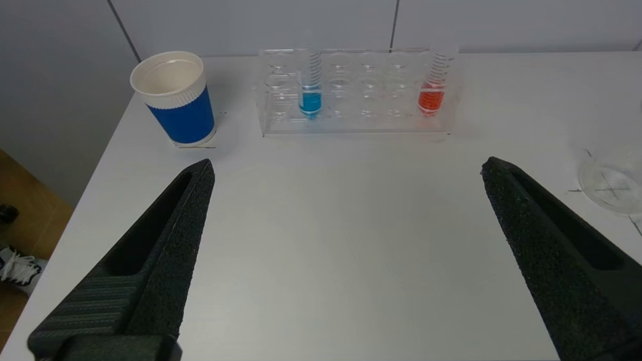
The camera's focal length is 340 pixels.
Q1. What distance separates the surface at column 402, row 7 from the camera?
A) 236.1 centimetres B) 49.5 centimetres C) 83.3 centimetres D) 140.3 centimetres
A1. B

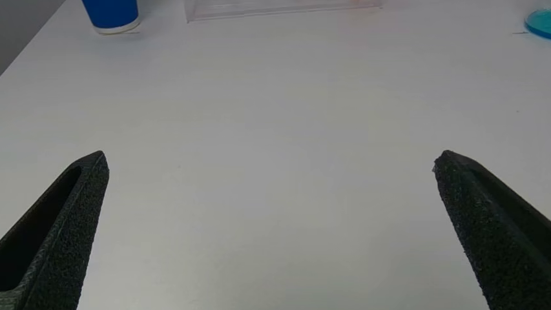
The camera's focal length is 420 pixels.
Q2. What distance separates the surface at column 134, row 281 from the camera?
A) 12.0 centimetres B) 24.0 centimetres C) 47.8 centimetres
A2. B

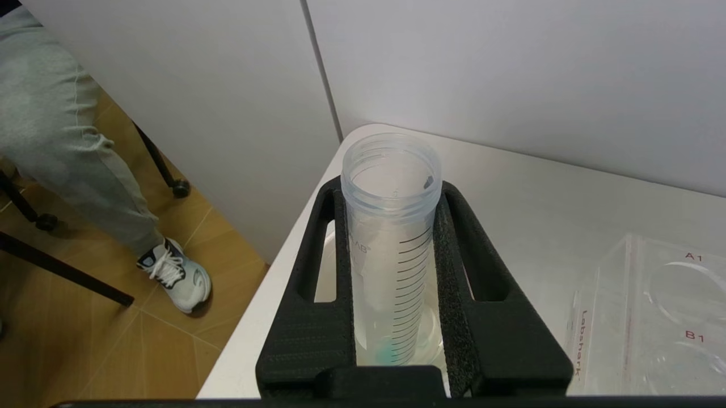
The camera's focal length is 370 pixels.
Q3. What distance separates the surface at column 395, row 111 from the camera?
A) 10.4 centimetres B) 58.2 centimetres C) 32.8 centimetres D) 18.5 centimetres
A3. C

